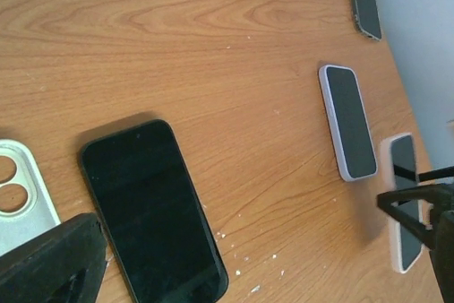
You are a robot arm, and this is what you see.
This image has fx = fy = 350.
Is the pale phone case at [3, 230] beyond where the jaws end up after a 5 cm advance along their pointing direction?
Answer: yes
How far does the pale phone case at [3, 230] sit to either side of the jaws?
Answer: 14.7 cm left
